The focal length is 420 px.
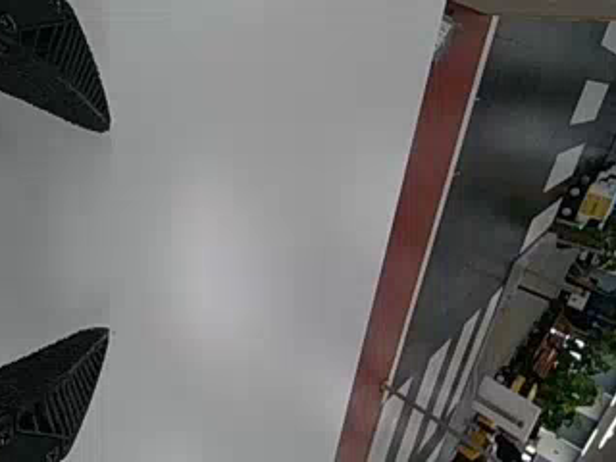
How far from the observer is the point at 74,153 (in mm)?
198

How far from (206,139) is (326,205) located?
16.0 centimetres

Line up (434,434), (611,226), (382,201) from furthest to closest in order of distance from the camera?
(611,226), (434,434), (382,201)

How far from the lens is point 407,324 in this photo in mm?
3402

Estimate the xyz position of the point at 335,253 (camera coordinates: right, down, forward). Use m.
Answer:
(0.028, 0.023, 0.441)

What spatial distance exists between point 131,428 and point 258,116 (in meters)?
0.248

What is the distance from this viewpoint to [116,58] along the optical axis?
19.8 centimetres

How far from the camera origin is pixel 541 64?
3705mm

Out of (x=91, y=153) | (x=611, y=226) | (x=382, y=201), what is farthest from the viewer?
(x=611, y=226)

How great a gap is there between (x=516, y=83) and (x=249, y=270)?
366.3 centimetres

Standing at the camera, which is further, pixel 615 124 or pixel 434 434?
pixel 615 124

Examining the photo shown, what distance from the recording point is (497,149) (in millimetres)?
3591

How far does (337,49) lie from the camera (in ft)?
1.070

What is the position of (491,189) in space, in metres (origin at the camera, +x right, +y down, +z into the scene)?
(1.632, -0.372, 3.878)

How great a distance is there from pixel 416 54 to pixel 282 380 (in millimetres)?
365

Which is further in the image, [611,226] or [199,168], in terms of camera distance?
[611,226]

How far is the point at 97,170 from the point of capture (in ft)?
0.690

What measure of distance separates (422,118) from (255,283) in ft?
7.278

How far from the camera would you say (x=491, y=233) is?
4484 mm

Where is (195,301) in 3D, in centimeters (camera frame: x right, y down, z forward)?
(-8.4, 5.2, 30.5)

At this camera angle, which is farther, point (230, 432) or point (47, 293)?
point (230, 432)

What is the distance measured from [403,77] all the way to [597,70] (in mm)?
6658

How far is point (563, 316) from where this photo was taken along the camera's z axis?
1030.3cm
